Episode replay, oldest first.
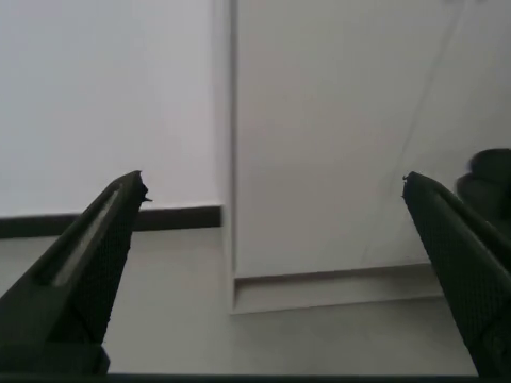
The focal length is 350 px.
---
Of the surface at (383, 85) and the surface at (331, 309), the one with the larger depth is the surface at (331, 309).
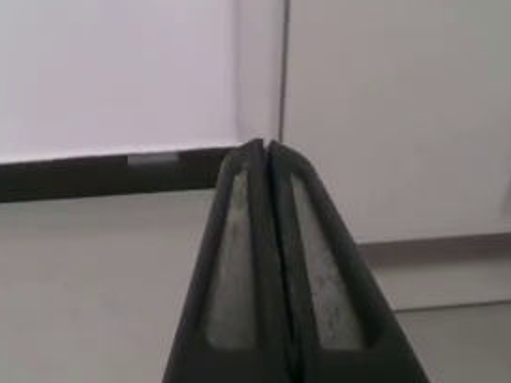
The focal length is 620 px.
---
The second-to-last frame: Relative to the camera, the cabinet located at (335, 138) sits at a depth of 405 mm.
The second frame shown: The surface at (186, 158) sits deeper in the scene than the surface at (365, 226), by 194 mm.
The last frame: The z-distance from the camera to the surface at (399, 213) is 570 mm.
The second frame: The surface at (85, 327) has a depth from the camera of 642 mm.
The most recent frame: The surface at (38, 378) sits 598 mm from the camera.
